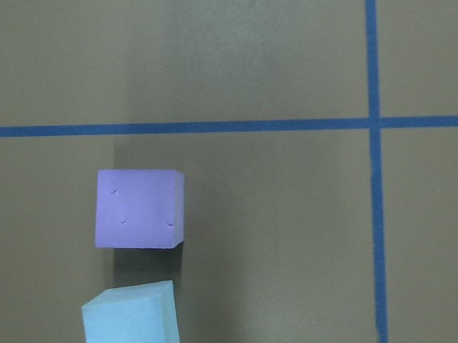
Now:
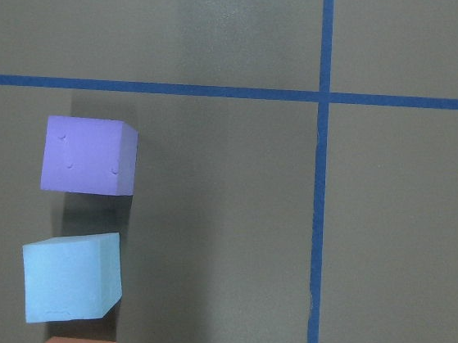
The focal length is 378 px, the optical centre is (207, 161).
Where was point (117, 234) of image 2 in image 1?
[171, 282]
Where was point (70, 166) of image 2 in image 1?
[123, 221]
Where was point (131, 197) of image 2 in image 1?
[182, 243]
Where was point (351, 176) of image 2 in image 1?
[410, 204]
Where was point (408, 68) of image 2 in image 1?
out of view
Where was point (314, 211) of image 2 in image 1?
[374, 244]
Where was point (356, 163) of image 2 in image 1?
[415, 190]
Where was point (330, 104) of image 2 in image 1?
[382, 129]
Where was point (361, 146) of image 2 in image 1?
[419, 172]
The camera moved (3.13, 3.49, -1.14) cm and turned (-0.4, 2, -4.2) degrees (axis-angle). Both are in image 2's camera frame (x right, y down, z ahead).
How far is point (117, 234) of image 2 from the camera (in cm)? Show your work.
In image 1: (171, 282)
Lens distortion: small
With the camera's turn undone = (171, 282) rotated by (0.4, -2, 4.2) degrees = (149, 276)
Disparity in y = 276 - 234 = 42 px
Pixels from centre = 276 - 161 = 115 px
Depth = (focal length · move down - pixels from centre · move ahead) / disparity = (378 · 3.49 - 115 · (-1.14)) / 42 = (1319.22 - (-131.1)) / 42 = 1450.32 / 42 = 34.5 cm
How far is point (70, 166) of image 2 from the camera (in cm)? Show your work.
In image 1: (123, 221)
Lens distortion: small
With the camera's turn undone = (123, 221) rotated by (0.4, -2, 4.2) degrees = (105, 212)
Disparity in y = 212 - 166 = 46 px
Pixels from centre = 212 - 161 = 51 px
Depth = (focal length · move down - pixels from centre · move ahead) / disparity = (378 · 3.49 - 51 · (-1.14)) / 46 = (1319.22 - (-58.14)) / 46 = 1377.36 / 46 = 29.9 cm
